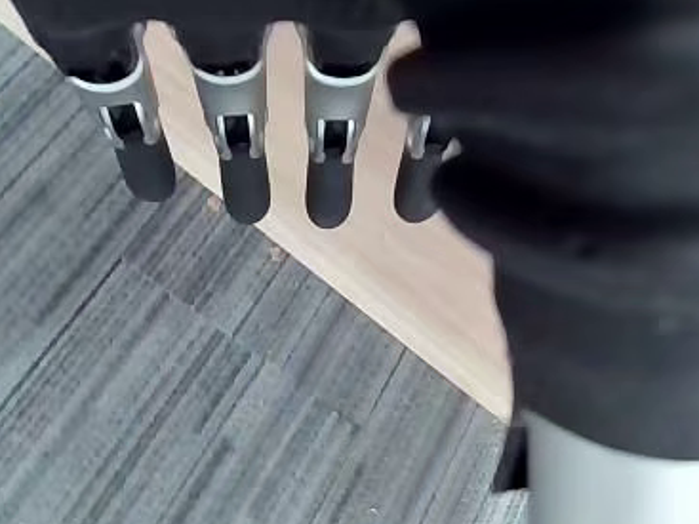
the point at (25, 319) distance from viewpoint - 50.5 centimeters
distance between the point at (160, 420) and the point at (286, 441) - 13.1 centimeters
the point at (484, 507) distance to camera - 66.1 centimeters
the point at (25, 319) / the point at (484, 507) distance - 53.6 centimeters
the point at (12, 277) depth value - 51.0 centimeters
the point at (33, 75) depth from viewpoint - 56.7 centimeters
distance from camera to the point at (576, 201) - 5.1 centimeters
